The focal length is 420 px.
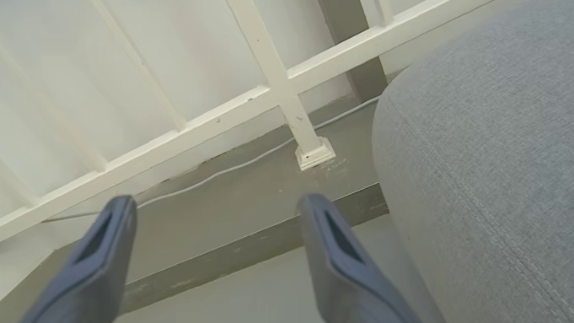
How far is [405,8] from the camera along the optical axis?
0.936 metres

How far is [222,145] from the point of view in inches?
40.44

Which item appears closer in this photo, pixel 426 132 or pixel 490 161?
pixel 490 161

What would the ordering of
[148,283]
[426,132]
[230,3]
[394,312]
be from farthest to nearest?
1. [148,283]
2. [230,3]
3. [426,132]
4. [394,312]

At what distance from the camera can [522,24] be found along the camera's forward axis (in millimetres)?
402

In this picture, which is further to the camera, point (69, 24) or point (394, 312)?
point (69, 24)

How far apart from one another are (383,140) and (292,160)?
0.419 m

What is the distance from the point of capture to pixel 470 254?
0.302m

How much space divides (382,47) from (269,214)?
34.4 cm

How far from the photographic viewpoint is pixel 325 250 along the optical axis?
0.291ft

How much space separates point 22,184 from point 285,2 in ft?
2.238

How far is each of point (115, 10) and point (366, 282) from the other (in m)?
0.921

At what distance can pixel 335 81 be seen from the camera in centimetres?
99.5

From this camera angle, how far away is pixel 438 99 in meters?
0.391

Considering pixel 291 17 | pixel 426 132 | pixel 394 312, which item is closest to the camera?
pixel 394 312

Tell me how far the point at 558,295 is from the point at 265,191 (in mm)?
609

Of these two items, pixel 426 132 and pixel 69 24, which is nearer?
pixel 426 132

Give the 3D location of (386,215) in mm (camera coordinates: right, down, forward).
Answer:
(166, 93, 748)

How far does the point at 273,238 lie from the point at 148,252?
273mm

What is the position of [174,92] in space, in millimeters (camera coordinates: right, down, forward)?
(-266, -166, 963)

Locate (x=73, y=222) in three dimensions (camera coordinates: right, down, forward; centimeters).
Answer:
(-55.2, 16.0, 99.2)

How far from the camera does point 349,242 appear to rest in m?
0.092

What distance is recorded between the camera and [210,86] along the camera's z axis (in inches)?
38.29
